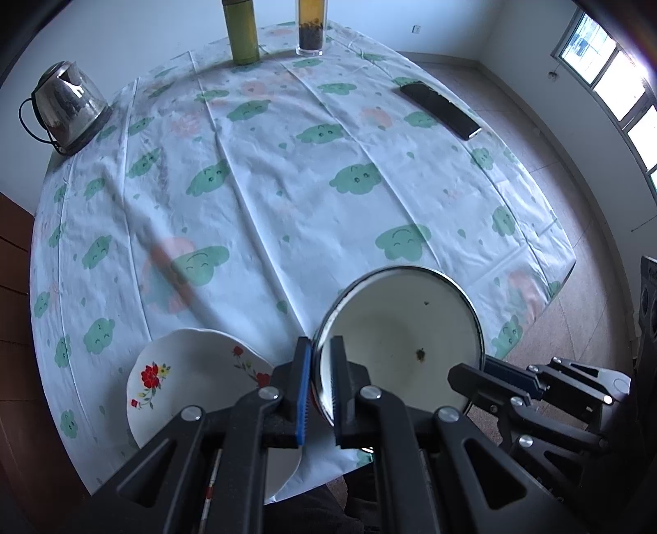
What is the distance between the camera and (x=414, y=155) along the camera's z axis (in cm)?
30.6

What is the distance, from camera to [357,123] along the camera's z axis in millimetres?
316

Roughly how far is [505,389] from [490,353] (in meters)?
0.179

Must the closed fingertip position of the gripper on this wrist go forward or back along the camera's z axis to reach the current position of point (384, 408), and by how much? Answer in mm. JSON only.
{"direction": "back", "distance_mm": 61}

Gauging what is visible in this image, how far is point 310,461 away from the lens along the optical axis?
0.673 feet

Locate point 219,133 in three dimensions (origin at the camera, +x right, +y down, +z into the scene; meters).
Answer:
(-0.150, -0.219, 0.304)

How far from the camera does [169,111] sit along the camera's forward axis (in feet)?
1.056

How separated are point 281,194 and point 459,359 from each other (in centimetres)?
24.6

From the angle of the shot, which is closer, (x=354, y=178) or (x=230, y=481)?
(x=230, y=481)

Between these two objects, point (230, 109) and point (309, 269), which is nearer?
point (309, 269)

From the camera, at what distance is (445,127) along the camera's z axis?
0.331 meters

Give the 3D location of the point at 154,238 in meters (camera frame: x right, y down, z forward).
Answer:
(-0.205, -0.052, 0.256)

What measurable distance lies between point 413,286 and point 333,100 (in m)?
0.347

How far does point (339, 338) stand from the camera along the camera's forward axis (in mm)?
117

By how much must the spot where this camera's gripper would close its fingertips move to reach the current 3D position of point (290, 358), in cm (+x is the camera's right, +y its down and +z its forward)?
(-3.0, 3.9, 10.2)

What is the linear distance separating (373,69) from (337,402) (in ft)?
1.830

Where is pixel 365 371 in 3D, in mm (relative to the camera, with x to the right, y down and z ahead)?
(17, 36, 95)

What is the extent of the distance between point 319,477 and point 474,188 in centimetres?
41.6

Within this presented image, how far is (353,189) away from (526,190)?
1.066ft

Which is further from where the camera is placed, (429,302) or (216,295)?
(216,295)

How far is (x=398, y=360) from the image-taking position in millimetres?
161

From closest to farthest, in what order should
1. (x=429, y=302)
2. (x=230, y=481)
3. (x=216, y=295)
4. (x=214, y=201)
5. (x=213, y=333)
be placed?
(x=230, y=481) → (x=429, y=302) → (x=213, y=333) → (x=216, y=295) → (x=214, y=201)

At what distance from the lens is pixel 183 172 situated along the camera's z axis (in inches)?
11.17

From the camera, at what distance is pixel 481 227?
282mm

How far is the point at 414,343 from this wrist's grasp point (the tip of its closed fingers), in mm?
71

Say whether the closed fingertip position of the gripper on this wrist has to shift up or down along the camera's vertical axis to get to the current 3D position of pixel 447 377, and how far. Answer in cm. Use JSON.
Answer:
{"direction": "down", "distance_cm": 2.4}

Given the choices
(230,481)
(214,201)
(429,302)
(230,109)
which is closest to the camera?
(230,481)
